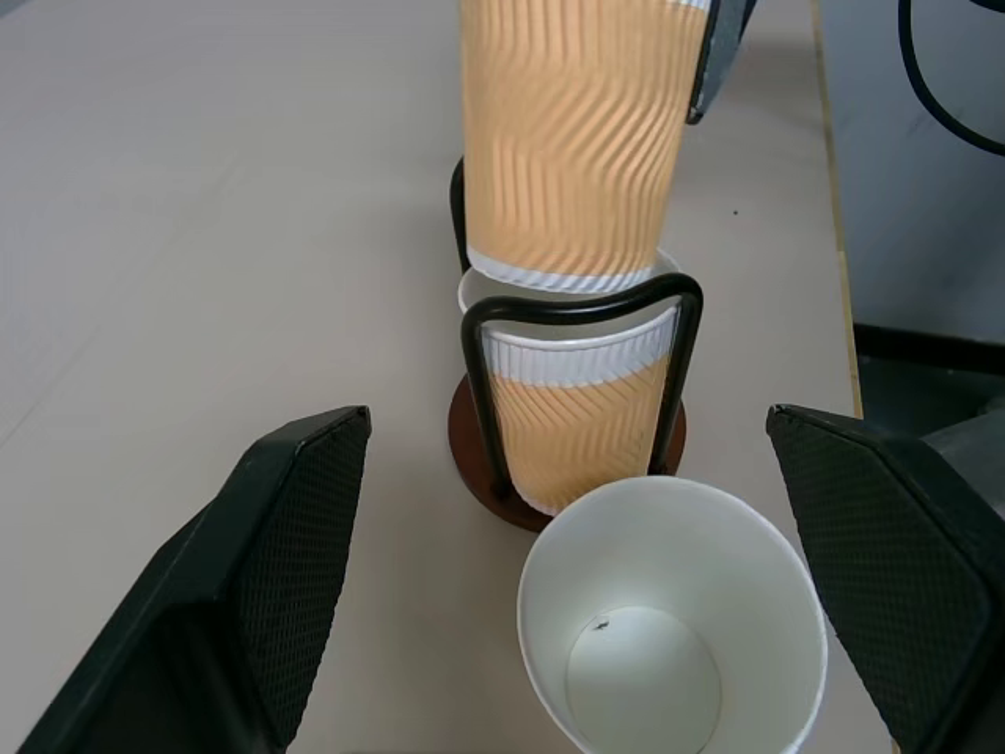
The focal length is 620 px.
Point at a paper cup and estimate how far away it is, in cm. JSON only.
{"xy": [577, 87], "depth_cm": 13.3}
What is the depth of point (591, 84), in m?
0.132
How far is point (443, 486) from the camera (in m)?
0.263
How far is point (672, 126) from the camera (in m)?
0.146
